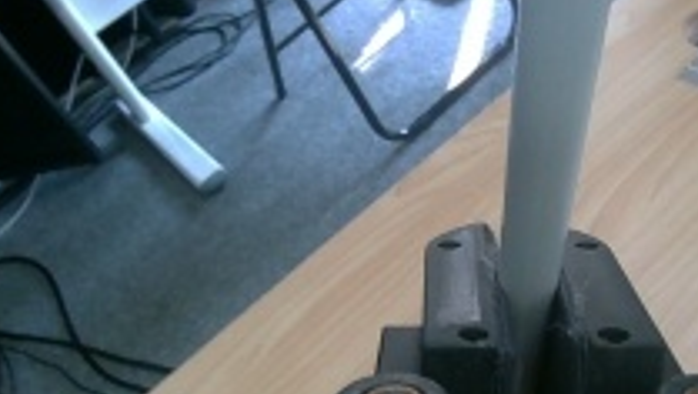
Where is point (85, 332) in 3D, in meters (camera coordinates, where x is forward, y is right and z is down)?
(1.462, -0.505, 0.265)

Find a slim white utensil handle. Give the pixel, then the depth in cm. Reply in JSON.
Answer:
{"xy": [556, 115], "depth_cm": 7.1}

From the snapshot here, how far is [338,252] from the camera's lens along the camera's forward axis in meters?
0.464

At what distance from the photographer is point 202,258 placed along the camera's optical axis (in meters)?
1.474

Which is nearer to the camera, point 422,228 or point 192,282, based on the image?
point 422,228

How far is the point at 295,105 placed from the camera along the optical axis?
169.9cm

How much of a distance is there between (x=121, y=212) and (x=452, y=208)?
4.415 ft

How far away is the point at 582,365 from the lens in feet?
0.238

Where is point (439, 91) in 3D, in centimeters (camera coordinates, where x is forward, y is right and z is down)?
(153.4, 19.2, -21.8)

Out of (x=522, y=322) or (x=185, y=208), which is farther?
(x=185, y=208)

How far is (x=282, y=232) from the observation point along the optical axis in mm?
1439

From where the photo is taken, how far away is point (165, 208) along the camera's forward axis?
162.3cm

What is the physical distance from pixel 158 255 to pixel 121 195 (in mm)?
249

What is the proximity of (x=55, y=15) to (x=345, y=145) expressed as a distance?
660 millimetres

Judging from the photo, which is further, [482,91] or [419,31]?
[419,31]

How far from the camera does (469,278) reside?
0.090 m

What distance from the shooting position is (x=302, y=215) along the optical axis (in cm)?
144.6

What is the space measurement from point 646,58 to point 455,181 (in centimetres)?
15.6
